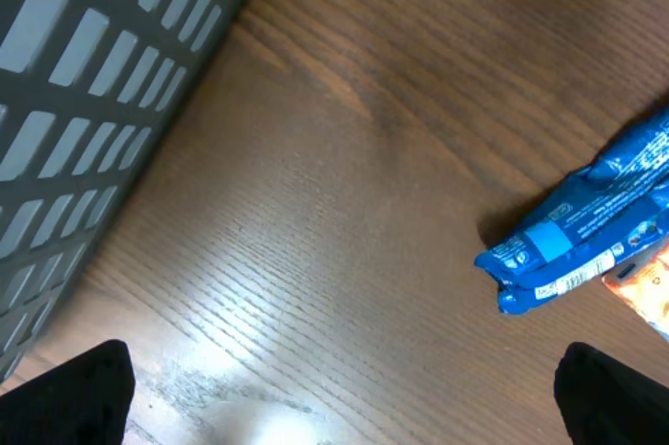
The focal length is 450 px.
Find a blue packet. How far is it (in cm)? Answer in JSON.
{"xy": [620, 203], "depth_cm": 25.5}
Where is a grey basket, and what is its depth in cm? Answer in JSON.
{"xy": [55, 50], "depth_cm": 13.2}
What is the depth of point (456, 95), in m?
0.278
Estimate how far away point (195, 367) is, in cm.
29.6
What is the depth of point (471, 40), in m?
0.275
